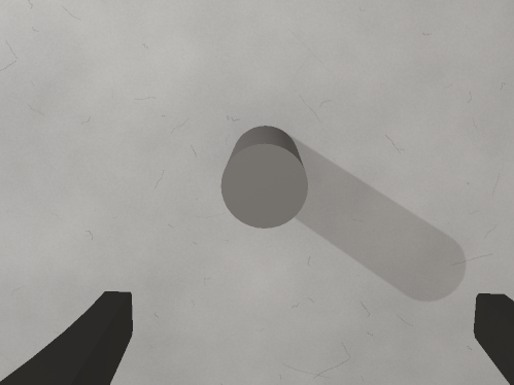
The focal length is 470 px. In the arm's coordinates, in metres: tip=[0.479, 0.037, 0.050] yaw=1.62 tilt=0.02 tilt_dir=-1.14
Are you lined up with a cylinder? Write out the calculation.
Cylinder: pixel (265, 178)
Going straight down, the gripper lands at: (287, 200)
Error right in the picture: about -0.009 m
Error up in the picture: about 0.019 m
Picture right, in the arm's axes = (cos(yaw), sin(yaw)) = (cos(1.62), sin(1.62)) = (-0.049, 0.999)
Picture up, in the arm's axes = (-sin(yaw), cos(yaw)) = (-0.999, -0.049)
Move = error right * picture right + error up * picture up = -0.009 * (-0.049, 0.999) + 0.019 * (-0.999, -0.049) = (-0.019, -0.010) m
Target = tip + move = (0.479, 0.037) + (-0.019, -0.010) = (0.460, 0.027) m
Distance to move = sqrt((-0.019)^2 + (-0.010)^2) = 0.021 m
Lined up (within 0.02 m)? 0.021 >= 0.02, so no
